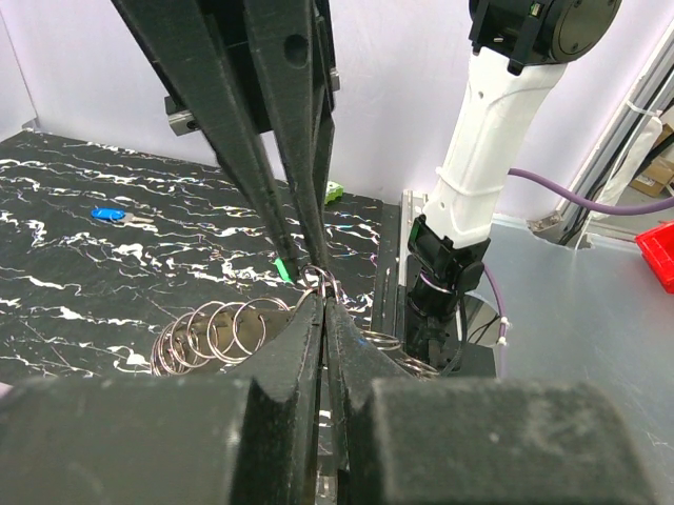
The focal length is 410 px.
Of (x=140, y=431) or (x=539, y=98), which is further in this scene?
(x=539, y=98)

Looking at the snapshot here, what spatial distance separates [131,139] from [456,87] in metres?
0.618

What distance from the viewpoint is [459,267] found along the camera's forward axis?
1.529 feet

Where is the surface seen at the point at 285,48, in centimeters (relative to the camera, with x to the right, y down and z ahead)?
(-1.3, -6.4, 12.7)

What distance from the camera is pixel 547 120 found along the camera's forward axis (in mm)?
668

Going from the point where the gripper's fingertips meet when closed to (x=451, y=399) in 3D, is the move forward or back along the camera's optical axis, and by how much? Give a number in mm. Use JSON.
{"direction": "back", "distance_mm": 117}

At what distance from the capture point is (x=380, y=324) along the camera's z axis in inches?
21.52

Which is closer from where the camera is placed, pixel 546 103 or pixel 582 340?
pixel 582 340

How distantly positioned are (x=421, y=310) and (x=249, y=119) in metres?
0.452

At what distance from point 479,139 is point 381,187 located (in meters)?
0.423

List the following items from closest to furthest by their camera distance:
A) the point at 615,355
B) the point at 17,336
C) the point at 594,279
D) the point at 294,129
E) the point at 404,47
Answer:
the point at 294,129 → the point at 17,336 → the point at 615,355 → the point at 404,47 → the point at 594,279

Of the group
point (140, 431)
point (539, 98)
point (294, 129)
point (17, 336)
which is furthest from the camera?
point (17, 336)

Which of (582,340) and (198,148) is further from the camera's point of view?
(198,148)

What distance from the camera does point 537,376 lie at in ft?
1.687

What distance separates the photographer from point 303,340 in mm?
99

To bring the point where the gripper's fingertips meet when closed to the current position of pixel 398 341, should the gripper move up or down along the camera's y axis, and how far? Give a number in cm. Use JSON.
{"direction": "down", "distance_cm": 9.1}

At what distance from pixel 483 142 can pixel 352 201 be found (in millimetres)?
393

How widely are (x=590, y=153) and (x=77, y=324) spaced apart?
2.630 ft

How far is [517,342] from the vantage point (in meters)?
0.553

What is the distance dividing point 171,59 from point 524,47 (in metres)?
0.285

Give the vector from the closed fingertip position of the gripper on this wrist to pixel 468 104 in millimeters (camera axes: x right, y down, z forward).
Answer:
(128, -156, 223)

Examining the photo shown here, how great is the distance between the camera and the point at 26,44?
0.728 m

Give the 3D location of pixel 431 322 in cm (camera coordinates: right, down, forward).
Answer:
(13.4, 8.8, 54.4)

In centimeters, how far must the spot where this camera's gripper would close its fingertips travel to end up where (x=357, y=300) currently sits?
42.4

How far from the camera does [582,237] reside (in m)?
0.768

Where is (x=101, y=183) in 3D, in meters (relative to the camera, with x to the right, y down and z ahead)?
(-0.383, -0.122, 0.688)

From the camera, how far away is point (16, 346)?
0.445 metres
